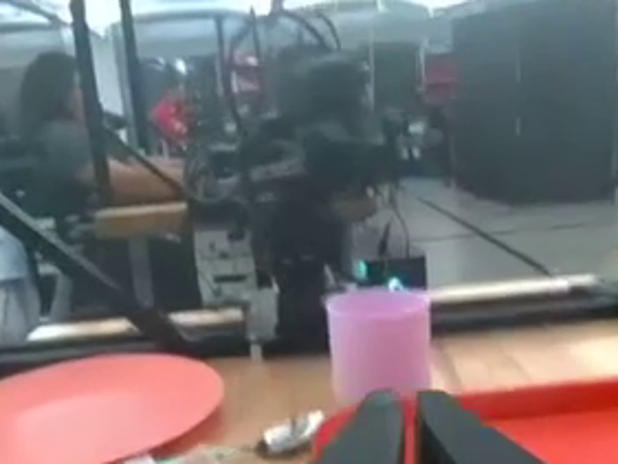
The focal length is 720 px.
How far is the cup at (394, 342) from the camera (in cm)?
60.2
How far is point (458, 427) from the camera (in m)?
0.089
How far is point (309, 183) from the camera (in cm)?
59.5
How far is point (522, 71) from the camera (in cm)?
506.4
